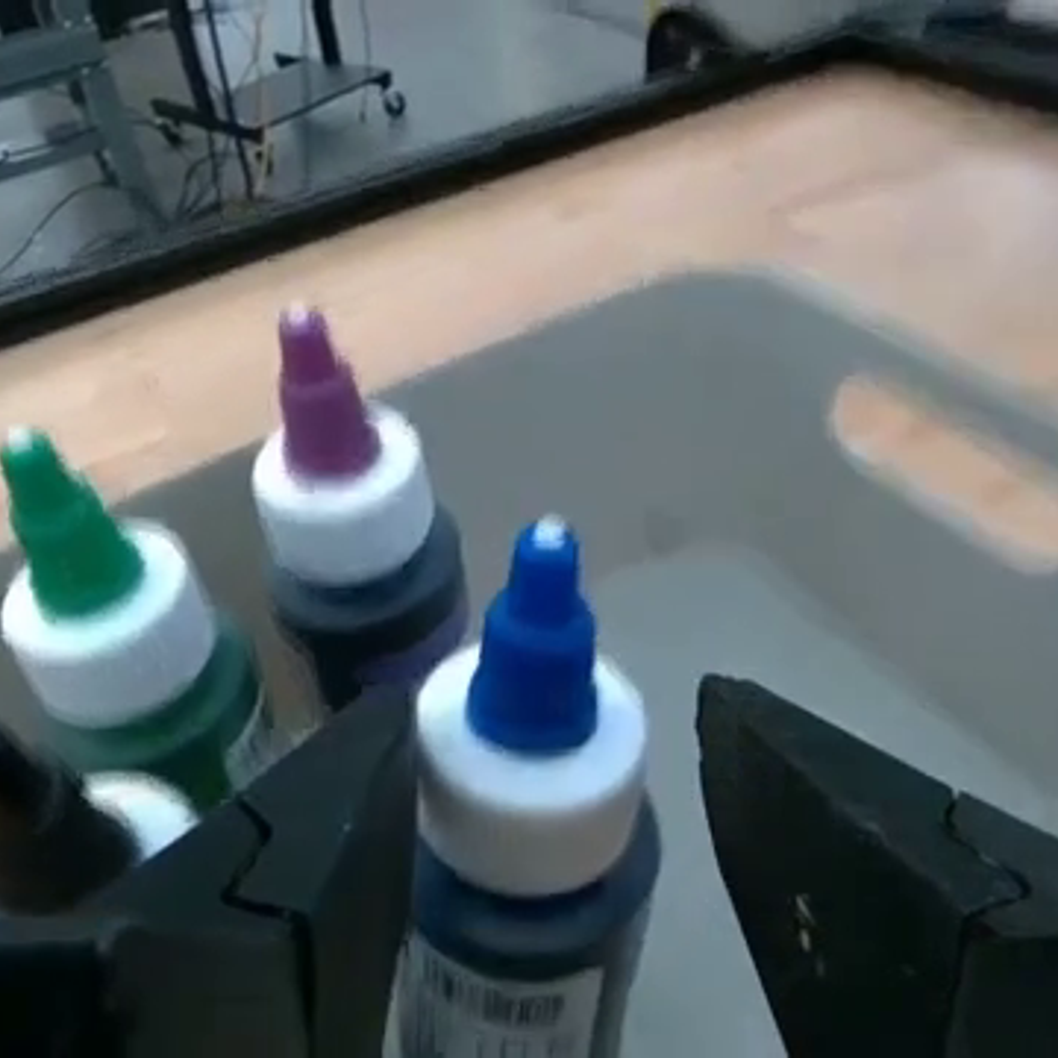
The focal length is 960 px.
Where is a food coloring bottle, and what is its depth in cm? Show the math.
Location: (368, 589)
Opposite edges: (262, 527), (424, 473)
Size in pixels = √((424 − 262)² + (527 − 473)²) = 171 px
Actual size ≈ 2.7 cm
Depth = focal length × actual size ÷ size in pixels = 960 × 2.7 ÷ 171 = 15.2 cm
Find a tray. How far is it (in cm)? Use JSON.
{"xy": [1053, 671], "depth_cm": 18.0}
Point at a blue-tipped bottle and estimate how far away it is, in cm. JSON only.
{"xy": [536, 853], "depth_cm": 9.4}
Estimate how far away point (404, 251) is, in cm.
43.1
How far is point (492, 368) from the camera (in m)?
0.208
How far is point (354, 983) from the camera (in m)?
0.073
